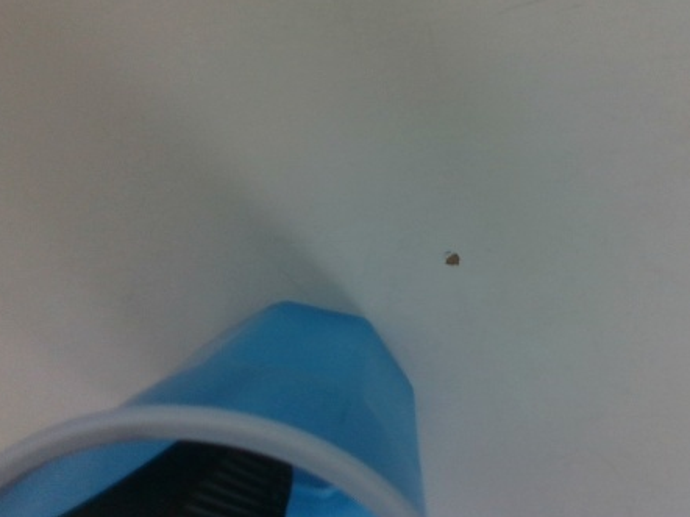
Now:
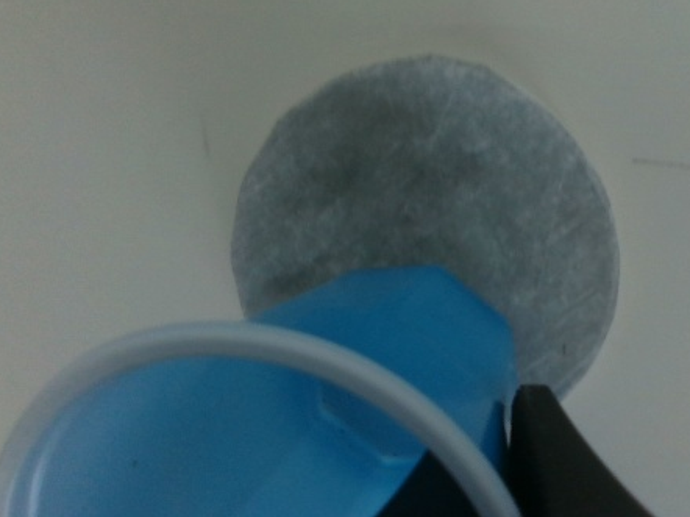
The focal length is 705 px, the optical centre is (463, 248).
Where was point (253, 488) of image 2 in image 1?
out of view
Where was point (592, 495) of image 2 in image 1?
on the gripper
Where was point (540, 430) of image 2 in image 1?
on the gripper
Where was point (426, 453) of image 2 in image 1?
on the gripper
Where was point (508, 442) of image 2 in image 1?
on the gripper
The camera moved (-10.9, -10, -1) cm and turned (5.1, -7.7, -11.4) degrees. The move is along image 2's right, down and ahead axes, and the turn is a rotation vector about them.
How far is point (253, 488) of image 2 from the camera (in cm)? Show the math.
Same point in image 1: out of view, so can't triangulate
Depth by eye ≈ 13.7 cm
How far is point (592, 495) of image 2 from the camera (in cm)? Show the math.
Same point in image 1: it moves with the camera, so can't triangulate
Depth by eye ≈ 8.3 cm
